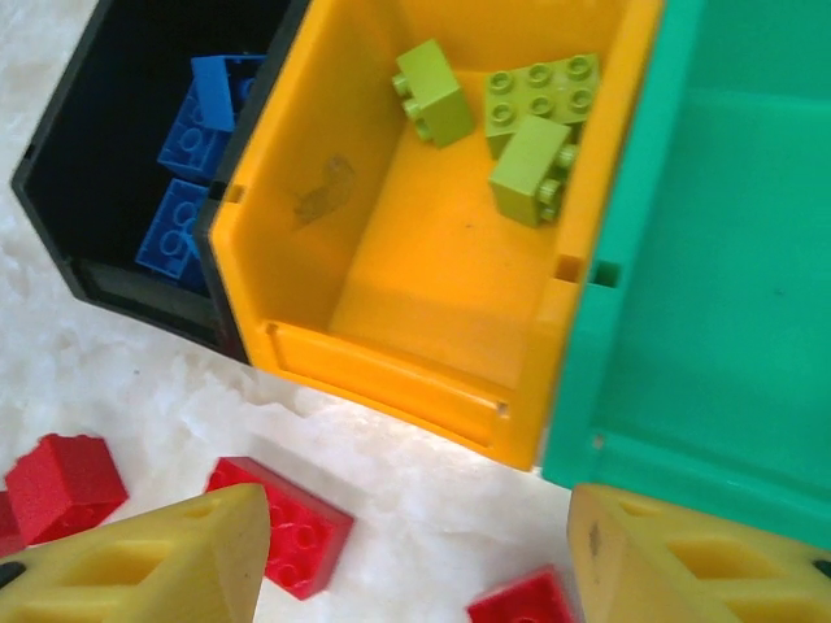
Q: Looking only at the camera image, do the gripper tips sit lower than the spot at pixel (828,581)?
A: No.
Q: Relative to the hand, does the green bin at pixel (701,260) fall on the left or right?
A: Right for the green bin at pixel (701,260).
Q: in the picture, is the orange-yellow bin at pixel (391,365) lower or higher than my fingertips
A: The orange-yellow bin at pixel (391,365) is higher in the picture.
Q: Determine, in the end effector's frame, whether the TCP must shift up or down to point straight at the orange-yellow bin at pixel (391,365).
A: The gripper should go down.
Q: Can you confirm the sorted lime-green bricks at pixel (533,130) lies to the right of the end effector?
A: Yes
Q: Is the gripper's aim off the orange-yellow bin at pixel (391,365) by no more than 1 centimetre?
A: No
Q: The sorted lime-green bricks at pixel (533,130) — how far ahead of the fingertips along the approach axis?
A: Estimated 13.9 centimetres.
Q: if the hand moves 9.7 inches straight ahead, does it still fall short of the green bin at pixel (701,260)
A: No
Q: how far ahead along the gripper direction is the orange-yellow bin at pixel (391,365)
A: Around 8.5 centimetres forward.
